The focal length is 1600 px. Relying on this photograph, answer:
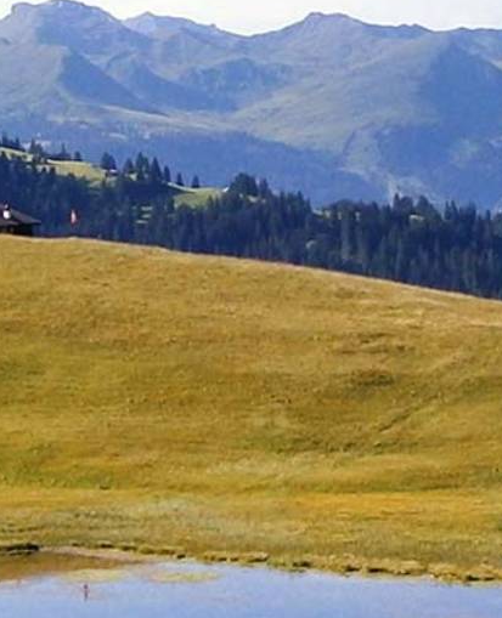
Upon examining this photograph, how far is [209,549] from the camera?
6775cm

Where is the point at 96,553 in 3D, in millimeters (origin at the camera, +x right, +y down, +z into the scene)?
(-6499, 10308, 67504)

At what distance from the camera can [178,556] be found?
66945 millimetres

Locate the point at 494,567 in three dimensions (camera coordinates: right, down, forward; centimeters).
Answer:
(983, 1049, 6391)

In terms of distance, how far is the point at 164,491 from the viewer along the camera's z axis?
80.0 meters

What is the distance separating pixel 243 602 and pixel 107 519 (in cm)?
1529

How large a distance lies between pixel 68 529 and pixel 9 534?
2.61 metres

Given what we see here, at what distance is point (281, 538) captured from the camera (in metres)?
68.9

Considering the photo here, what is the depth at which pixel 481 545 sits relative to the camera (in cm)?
6702

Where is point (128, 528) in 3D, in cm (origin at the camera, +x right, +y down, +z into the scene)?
(-547, 982, 7142)

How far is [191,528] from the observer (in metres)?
71.4

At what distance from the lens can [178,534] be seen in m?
70.3

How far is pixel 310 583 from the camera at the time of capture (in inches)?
2453

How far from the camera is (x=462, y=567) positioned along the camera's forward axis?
63939mm
